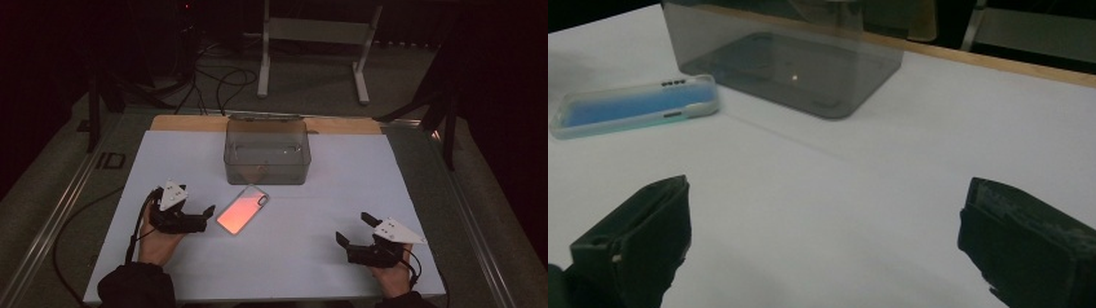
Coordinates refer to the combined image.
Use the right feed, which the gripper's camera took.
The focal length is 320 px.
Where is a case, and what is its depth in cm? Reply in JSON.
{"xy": [632, 110], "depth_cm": 30.6}
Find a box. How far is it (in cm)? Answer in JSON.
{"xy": [790, 62], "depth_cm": 27.3}
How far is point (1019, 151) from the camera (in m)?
0.249
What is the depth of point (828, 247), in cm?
18.6
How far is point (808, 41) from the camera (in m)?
0.252
